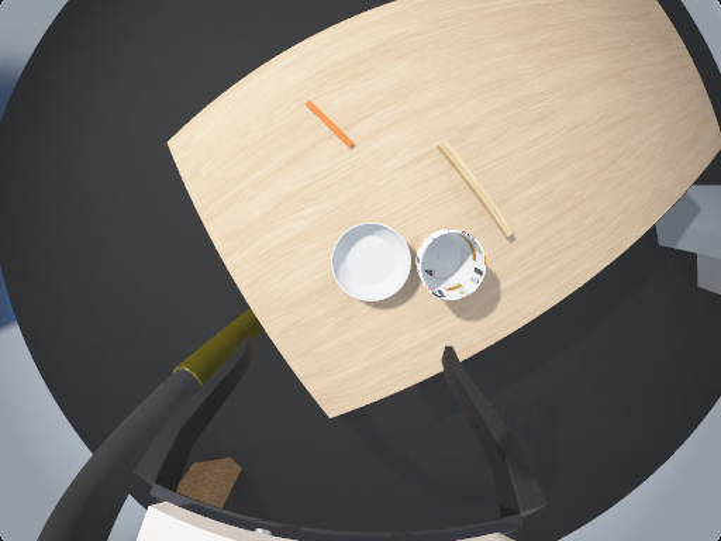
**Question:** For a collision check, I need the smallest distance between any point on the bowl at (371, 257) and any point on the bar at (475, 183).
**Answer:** roughly 5.4 inches

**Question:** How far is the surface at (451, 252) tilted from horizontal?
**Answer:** roughly 1 degree

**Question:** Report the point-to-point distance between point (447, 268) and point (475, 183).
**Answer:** roughly 5.6 inches

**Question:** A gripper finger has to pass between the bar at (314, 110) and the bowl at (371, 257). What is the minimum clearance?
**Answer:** roughly 4.9 inches

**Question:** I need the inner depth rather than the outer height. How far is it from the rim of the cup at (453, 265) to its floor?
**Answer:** roughly 3.2 inches

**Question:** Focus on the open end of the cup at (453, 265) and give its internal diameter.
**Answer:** roughly 3.5 inches

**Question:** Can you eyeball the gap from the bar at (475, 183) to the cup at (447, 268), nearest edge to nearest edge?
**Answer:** roughly 2.6 inches

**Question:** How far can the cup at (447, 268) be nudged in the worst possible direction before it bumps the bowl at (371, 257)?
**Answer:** roughly 0.3 inches

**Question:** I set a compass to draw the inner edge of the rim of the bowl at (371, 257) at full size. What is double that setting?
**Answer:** roughly 4.5 inches

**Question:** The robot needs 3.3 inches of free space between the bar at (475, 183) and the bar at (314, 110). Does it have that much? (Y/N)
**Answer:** Y

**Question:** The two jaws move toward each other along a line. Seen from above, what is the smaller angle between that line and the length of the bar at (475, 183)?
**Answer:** roughly 48 degrees

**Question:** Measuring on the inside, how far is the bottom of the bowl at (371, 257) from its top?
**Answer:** roughly 0.9 inches

